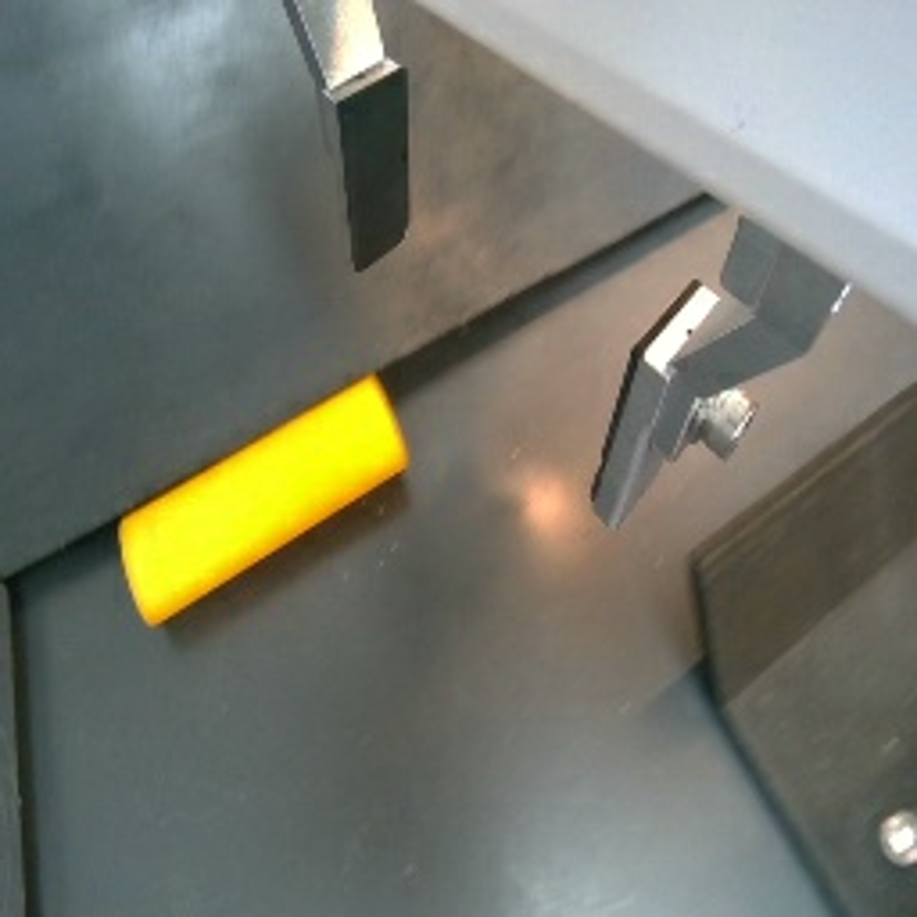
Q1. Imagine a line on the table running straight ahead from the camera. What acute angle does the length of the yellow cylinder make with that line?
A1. around 61 deg

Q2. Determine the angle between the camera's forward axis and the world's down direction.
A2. around 34 deg

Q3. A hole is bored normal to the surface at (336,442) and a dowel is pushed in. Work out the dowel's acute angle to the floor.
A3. around 75 deg

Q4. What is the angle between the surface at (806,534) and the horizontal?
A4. around 50 deg

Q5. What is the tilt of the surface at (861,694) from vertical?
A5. around 90 deg

